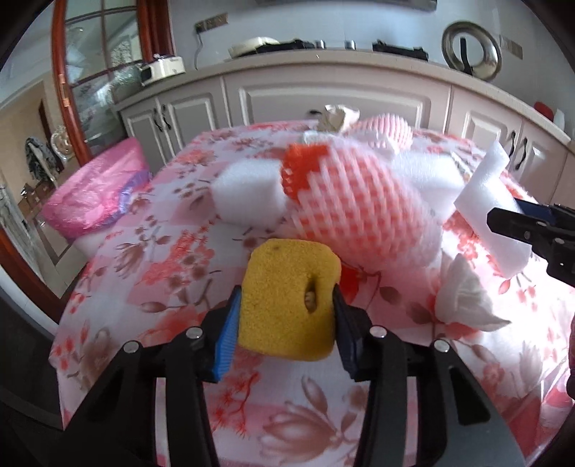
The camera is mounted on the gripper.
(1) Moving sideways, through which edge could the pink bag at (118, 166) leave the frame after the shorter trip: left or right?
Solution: left
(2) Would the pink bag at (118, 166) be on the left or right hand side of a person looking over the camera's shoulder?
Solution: left
